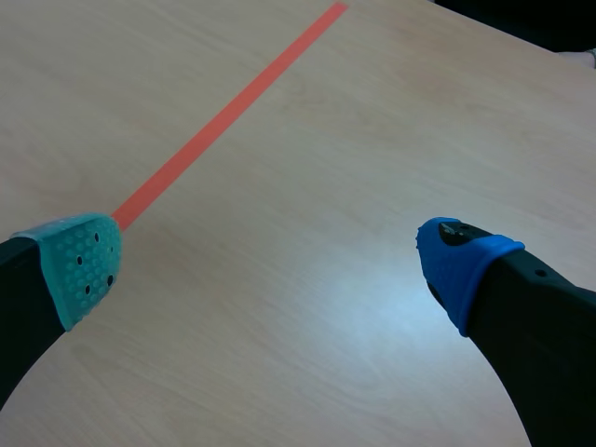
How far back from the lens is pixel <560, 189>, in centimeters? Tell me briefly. Along the camera's viewing axis, pixel <560, 189> is 40.2 cm out.
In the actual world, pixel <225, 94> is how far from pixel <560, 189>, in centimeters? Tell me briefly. In the real scene, pixel <225, 94> and pixel <560, 189> are separated by 38.8 cm, point to point.
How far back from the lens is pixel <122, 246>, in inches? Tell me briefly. The camera sees pixel <122, 246> at a depth of 12.0 in.
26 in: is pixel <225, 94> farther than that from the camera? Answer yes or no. No.
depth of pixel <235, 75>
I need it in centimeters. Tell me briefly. From the viewpoint of this photo, pixel <235, 75> is 41.9 cm away.
